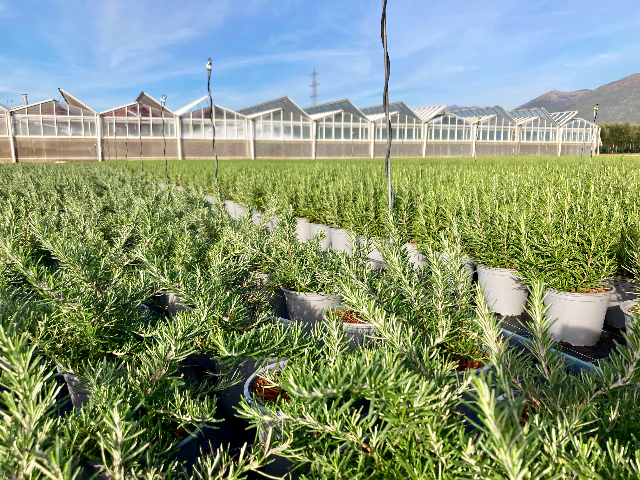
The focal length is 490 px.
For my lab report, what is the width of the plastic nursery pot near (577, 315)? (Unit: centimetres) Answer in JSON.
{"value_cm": 18.4}
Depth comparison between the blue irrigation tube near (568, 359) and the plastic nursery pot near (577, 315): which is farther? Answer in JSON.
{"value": "plastic nursery pot"}
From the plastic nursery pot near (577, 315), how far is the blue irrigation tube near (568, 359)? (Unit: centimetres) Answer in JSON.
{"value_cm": 32.9}
